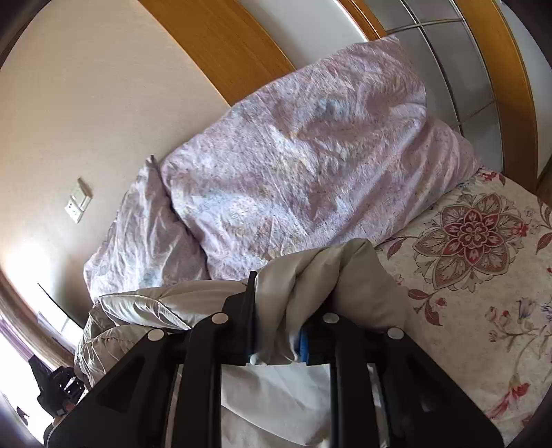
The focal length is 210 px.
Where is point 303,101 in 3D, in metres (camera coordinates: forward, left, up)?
(0.294, -0.044, 0.195)

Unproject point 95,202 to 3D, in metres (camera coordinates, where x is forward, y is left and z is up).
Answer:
(0.489, 0.571, 0.069)

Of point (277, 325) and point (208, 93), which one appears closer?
point (277, 325)

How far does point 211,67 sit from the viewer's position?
338 mm

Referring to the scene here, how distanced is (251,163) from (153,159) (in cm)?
25.6

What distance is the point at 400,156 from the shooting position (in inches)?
10.17

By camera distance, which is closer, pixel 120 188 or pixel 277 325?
pixel 277 325

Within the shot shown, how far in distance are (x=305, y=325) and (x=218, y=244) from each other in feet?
1.05

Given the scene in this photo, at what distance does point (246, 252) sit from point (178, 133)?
31.9 cm

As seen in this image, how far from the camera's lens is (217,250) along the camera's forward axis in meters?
0.38

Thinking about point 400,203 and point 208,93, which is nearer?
point 400,203

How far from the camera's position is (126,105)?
365 millimetres

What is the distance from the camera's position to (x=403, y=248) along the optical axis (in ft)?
0.89

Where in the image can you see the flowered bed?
(483, 276)

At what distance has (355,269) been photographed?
0.283ft

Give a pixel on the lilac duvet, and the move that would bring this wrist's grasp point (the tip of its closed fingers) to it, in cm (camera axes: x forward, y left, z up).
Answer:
[293, 172], offset (16.3, -2.5, 10.9)

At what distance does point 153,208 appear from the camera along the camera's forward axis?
1.271 feet

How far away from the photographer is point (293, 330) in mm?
72

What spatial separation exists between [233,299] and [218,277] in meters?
0.33
